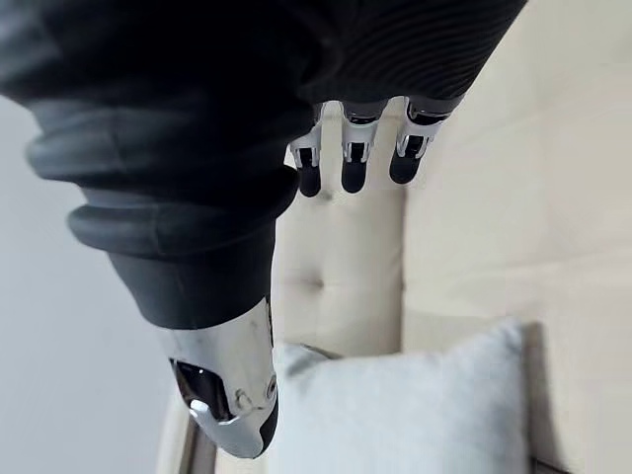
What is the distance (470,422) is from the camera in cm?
29.1

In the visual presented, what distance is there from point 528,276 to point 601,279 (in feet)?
0.239

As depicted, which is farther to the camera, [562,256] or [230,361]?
[562,256]

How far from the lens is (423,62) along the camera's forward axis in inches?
2.61

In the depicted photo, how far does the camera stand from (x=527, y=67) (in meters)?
0.381

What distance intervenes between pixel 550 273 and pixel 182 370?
14.71 inches

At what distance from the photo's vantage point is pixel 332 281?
0.638m

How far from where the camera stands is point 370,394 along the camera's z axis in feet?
1.242

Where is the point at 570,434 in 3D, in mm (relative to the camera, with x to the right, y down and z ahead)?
(240, 171, 267)

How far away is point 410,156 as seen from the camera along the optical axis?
0.555 feet

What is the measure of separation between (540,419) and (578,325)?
103 millimetres

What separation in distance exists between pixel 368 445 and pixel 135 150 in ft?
1.317

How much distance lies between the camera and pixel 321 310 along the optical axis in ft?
2.042

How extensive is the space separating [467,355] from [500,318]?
0.079m

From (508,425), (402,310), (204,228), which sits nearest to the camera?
(204,228)

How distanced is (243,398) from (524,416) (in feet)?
1.107

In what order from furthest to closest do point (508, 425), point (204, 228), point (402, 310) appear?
1. point (402, 310)
2. point (508, 425)
3. point (204, 228)

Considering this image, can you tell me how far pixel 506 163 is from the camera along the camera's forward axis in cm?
39.5

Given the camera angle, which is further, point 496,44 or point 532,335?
point 532,335

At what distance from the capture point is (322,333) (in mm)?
605

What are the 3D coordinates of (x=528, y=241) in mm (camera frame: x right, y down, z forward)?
(254, -8, 343)

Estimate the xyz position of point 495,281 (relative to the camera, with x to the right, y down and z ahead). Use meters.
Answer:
(0.239, 0.043, 0.381)

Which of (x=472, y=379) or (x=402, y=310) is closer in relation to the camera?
(x=472, y=379)
